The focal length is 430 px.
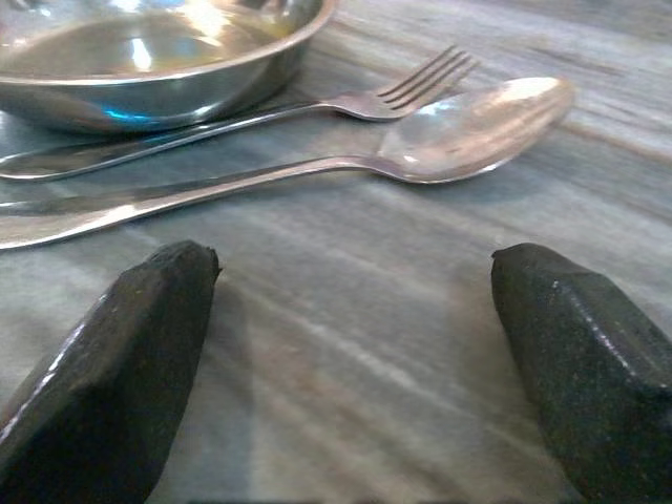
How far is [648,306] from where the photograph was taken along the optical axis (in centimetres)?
10.0

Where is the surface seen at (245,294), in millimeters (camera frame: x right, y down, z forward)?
(-22, 12, 102)

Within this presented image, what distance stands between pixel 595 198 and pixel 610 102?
0.064 m

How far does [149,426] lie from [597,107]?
0.179 m

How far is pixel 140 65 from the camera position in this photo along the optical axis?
177mm

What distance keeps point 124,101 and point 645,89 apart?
0.192 m

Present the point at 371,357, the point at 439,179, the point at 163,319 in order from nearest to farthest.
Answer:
the point at 163,319 < the point at 371,357 < the point at 439,179

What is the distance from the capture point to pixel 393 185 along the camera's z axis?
12.8 centimetres

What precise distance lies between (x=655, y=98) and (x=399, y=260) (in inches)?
5.38

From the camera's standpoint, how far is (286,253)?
111 mm

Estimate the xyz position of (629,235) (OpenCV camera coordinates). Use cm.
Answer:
(8.0, -0.2, 11.4)

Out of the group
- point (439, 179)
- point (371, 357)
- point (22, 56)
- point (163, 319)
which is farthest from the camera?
point (22, 56)

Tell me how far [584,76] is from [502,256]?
0.132 meters

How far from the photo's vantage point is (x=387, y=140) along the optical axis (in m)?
0.138

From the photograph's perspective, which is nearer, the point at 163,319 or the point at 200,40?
the point at 163,319

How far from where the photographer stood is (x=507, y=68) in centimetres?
18.2

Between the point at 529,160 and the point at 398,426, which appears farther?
the point at 529,160

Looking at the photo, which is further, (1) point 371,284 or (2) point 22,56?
(2) point 22,56

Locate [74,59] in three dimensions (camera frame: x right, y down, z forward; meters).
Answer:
(-0.107, -0.075, 0.173)

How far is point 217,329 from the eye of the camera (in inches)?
3.80

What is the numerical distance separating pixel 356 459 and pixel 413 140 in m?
0.097

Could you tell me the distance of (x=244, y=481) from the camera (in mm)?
75

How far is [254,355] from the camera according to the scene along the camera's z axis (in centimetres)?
9.2
